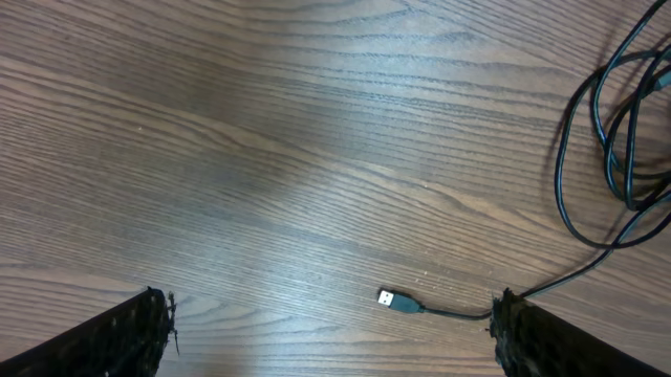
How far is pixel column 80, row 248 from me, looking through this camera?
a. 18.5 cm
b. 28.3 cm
b
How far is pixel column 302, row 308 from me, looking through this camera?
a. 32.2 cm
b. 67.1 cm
a
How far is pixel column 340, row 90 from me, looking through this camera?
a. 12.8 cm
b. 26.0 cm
b
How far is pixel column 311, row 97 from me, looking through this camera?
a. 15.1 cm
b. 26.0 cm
b
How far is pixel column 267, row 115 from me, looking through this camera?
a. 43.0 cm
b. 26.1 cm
b
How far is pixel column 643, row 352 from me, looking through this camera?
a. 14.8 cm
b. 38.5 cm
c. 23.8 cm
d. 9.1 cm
b
